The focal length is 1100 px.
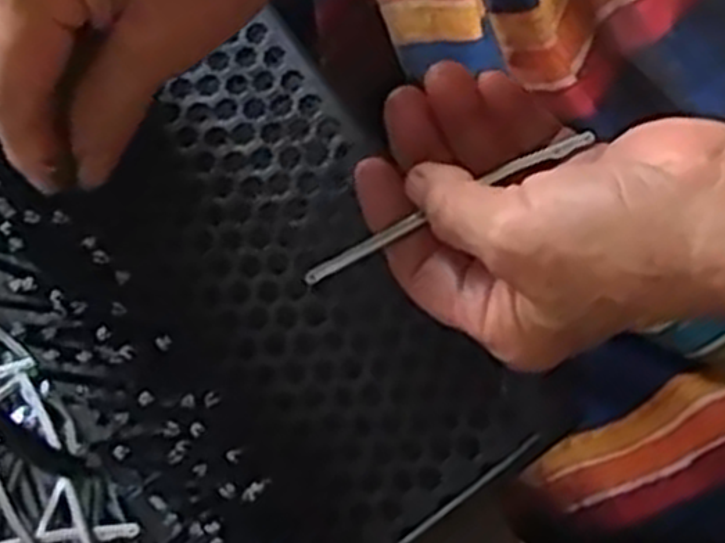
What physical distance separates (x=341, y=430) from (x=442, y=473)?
3.9cm

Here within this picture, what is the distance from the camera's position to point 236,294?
416mm

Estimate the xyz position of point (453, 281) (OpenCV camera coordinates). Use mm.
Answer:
(30, 3, 354)

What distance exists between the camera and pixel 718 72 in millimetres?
321

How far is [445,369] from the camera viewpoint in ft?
1.28

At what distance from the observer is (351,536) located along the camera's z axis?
1.292 feet

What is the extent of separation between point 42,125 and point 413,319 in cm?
14.6

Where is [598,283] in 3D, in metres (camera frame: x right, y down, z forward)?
(0.067, 0.003, 0.304)

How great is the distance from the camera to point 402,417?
1.301ft

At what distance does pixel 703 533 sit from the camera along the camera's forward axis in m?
0.49

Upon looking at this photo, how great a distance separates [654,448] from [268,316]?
0.694 ft

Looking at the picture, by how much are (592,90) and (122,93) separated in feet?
0.62

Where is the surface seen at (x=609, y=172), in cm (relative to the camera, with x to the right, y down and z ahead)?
(7.2, -2.9, 31.0)

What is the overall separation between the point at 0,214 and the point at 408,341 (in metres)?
0.14

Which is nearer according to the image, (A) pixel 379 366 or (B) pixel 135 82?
(B) pixel 135 82

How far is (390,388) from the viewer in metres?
0.40

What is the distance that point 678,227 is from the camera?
0.29m

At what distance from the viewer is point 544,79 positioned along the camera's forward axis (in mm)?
445

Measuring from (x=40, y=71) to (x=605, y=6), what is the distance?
0.18m
